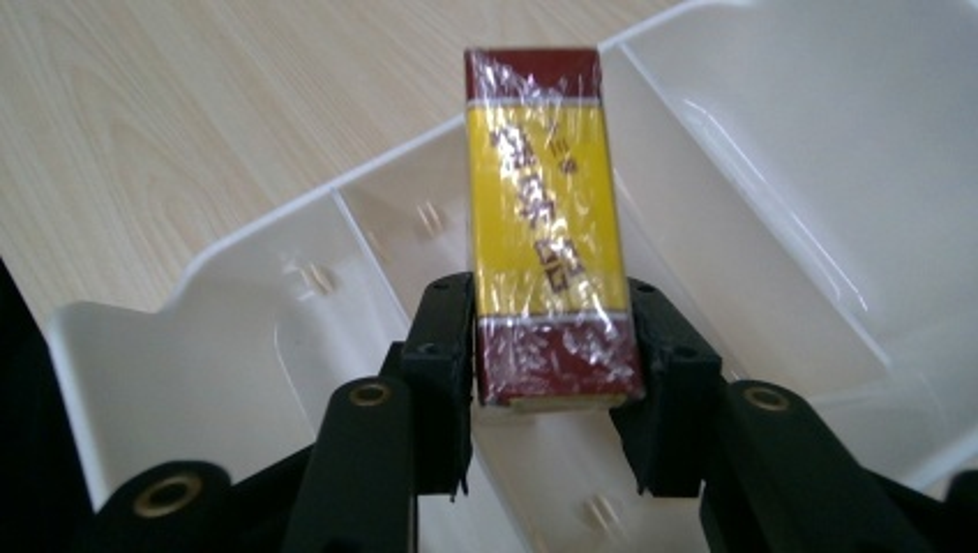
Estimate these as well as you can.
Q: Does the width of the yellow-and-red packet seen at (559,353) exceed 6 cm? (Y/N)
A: N
